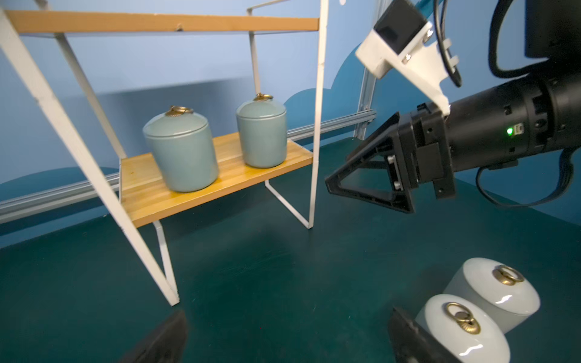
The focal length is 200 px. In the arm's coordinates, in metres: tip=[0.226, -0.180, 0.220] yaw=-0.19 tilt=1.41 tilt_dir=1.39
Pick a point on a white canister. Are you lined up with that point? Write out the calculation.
White canister: pixel (485, 281)
Spot straight below the gripper: below the image
Gap right in the image ~ 0.242 m
Gap up in the image ~ 0.097 m
Image right, in the arm's axes = (cos(yaw), sin(yaw)) = (cos(-0.19), sin(-0.19)) = (0.982, -0.189)
Image up, in the arm's axes = (-sin(yaw), cos(yaw)) = (0.189, 0.982)
Move = gap right * image right + gap up * image up = 0.242 * (0.982, -0.189) + 0.097 * (0.189, 0.982) = (0.256, 0.050) m
New position = tip + move = (0.226, -0.180) + (0.256, 0.050) = (0.482, -0.130) m
Distance to move = sqrt(0.256**2 + 0.050**2) = 0.261 m
Lined up (within 0.02 m)? 0.261 >= 0.02, so no
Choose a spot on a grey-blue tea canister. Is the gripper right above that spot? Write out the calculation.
Grey-blue tea canister: pixel (178, 134)
Spot straight below the gripper: below the image
Gap right in the image ~ -0.121 m
Gap up in the image ~ 0.175 m
Image right, in the arm's axes = (cos(yaw), sin(yaw)) = (cos(-0.19), sin(-0.19)) = (0.982, -0.189)
Image up, in the arm's axes = (-sin(yaw), cos(yaw)) = (0.189, 0.982)
Move = gap right * image right + gap up * image up = -0.121 * (0.982, -0.189) + 0.175 * (0.189, 0.982) = (-0.086, 0.195) m
New position = tip + move = (0.226, -0.180) + (-0.086, 0.195) = (0.140, 0.015) m
Distance to move = sqrt((-0.086)**2 + 0.195**2) = 0.213 m
Lined up (within 0.02 m)? 0.213 >= 0.02, so no
